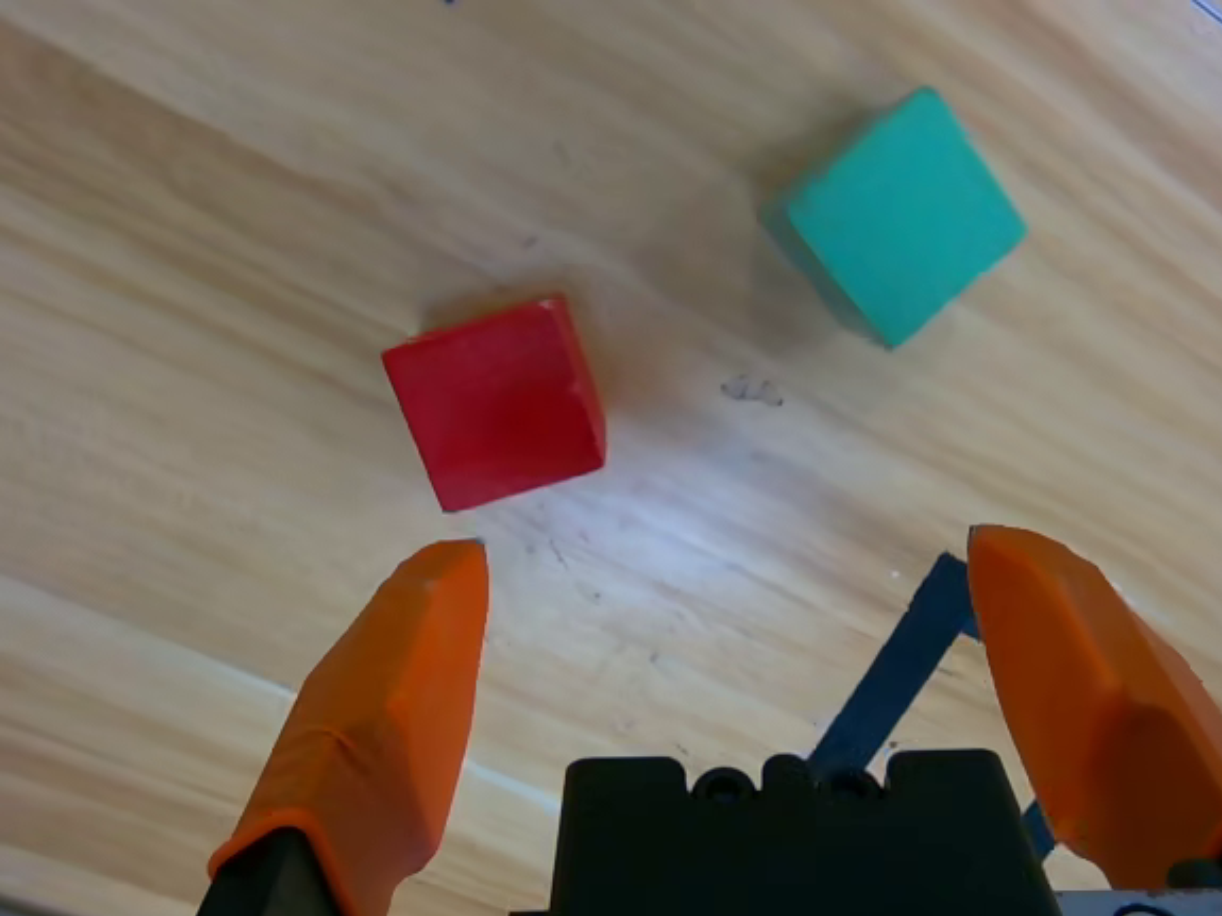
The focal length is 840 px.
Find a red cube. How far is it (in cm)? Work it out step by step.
Location: (498, 402)
Edge pixels: (472, 323), (526, 489)
Size in pixels = √((526 - 472)² + (489 - 323)²) = 175 px
Real size ≈ 3.9 cm
Depth = focal length · real size / size in pixels = 840 · 3.9 / 175 = 18.7 cm
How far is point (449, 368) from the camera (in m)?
0.186
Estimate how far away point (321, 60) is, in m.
0.199
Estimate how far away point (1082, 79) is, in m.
0.213
